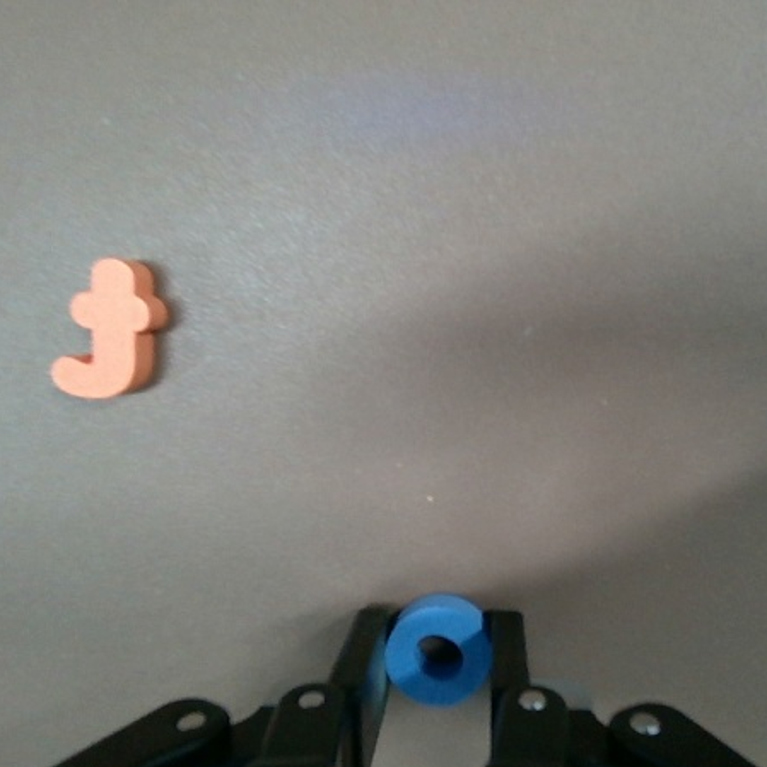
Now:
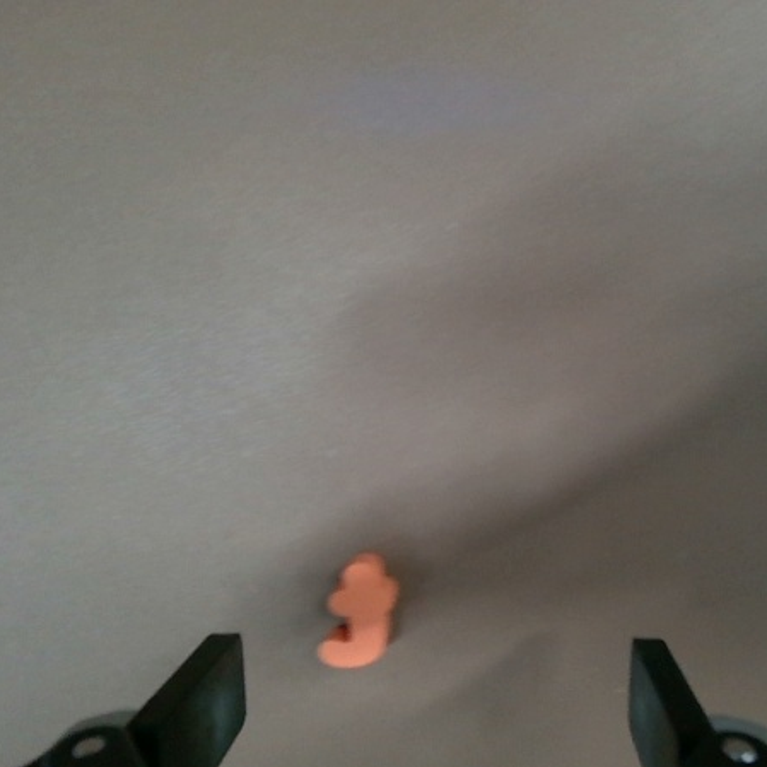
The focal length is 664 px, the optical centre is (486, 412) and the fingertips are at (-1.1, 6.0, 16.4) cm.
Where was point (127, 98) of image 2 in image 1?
out of view
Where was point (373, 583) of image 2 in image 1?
[124, 287]
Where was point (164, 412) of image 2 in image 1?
out of view
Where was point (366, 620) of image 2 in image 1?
[113, 338]
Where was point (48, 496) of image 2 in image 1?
out of view
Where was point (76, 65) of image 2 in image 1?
out of view
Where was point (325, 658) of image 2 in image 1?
[58, 382]
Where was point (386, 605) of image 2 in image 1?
[142, 322]
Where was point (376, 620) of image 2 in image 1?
[125, 341]
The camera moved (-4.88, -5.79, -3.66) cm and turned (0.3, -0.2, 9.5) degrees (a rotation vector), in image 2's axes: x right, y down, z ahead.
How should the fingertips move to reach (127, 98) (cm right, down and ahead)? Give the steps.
In image 1: out of view, so can't triangulate
Depth ≈ 16.8 cm
Right of the camera ≈ -9.2 cm
Down from the camera ≈ -8.1 cm
Offset = (right, down, depth) − fingertips = (-9.2, -8.1, 16.8) − (-1.1, 6.0, 16.4) = (-8.1, -14.1, 0.4) cm
Would closing now pinch that exact spot? no
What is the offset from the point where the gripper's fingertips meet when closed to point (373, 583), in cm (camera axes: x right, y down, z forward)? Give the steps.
In image 1: (124, 287)
Lens distortion: small
Corrected for the turn = (124, 287) rotated by (-0.3, 0.2, -9.5) degrees = (112, 352)
Parallax in x = 112 − 373 = -261 px
Pixels from centre = 112 − 486 = -374 px
Depth = (focal length × move right − pixels from centre × move ahead) ÷ parallax = (664 × (-4.88) − (-374) × (-3.66)) ÷ (-261) = (-3240.32 − 1368.84) ÷ (-261) = -4609.16 ÷ (-261) = 17.7 cm
Right of the camera = (x − centre x) × depth ÷ focal length = (373 − 486) × 17.7 ÷ 664 = -3.0 cm
Down from the camera = (y − centre y) × depth ÷ focal length = (583 − 412) × 17.7 ÷ 664 = 4.6 cm
Offset = (right, down, depth) − fingertips = (-3.0, 4.6, 17.7) − (-1.1, 6.0, 16.4) = (-1.9, -1.4, 1.3) cm
Would closing now pinch that exact spot? maybe
